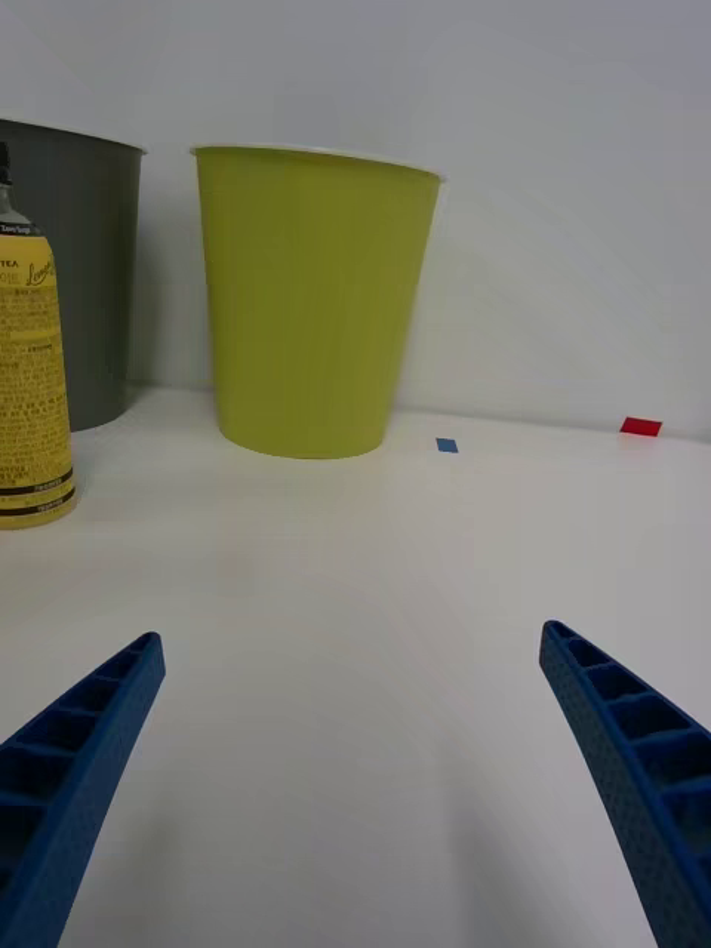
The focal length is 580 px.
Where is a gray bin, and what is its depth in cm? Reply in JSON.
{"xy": [74, 265], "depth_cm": 43.9}
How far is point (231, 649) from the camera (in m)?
0.270
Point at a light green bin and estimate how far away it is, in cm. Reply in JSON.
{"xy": [316, 298], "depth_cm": 43.2}
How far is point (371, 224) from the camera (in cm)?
41.3
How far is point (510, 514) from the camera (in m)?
0.434
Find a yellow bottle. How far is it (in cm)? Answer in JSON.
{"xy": [30, 385], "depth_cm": 31.5}
